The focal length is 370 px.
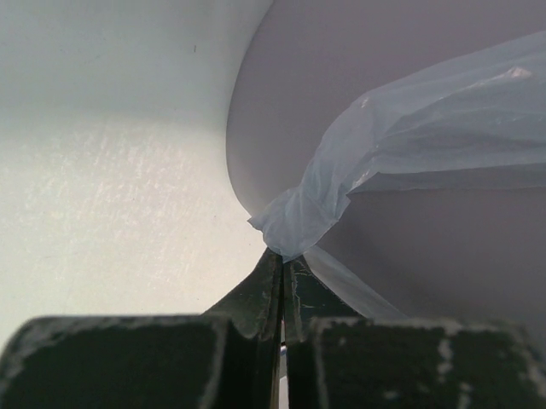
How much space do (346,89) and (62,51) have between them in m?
0.092

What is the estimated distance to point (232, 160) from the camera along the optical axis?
0.607ft

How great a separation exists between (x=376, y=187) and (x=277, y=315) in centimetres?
5.8

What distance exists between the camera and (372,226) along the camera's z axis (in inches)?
4.66

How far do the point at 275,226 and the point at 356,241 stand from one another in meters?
0.028

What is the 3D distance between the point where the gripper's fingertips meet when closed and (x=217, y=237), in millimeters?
80

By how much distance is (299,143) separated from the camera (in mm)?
144

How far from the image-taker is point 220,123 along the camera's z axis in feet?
0.568

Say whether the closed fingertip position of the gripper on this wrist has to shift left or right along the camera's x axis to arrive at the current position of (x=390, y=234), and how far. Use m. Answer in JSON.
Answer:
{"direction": "right", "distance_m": 0.033}

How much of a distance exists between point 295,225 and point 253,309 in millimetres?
47

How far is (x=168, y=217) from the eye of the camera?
0.185 meters

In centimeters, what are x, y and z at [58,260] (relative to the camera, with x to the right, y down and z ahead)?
(-9.0, 2.3, 15.6)

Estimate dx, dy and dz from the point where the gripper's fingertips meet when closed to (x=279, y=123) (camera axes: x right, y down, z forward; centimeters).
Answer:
(-0.1, -5.2, 0.2)

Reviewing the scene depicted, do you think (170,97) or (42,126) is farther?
(170,97)

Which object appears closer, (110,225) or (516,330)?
(516,330)

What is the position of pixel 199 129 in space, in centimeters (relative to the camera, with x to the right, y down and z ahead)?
(-3.3, -3.4, 16.6)

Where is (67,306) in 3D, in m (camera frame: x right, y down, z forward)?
(-0.096, 0.048, 0.173)

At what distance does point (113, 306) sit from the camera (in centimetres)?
19.4

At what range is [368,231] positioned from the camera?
12.0 centimetres

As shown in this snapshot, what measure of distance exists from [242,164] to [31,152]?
0.085 m

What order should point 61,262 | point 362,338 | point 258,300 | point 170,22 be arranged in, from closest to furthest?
point 362,338 < point 258,300 < point 170,22 < point 61,262

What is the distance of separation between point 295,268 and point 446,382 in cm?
8.2

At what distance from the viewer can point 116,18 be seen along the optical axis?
12.0cm

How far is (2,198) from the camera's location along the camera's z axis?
0.420 feet

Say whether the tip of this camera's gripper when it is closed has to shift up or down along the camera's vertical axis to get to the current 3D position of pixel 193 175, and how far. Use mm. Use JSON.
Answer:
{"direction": "up", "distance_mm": 33}

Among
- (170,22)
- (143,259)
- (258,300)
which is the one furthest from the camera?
(143,259)

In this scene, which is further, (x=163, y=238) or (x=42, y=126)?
(x=163, y=238)
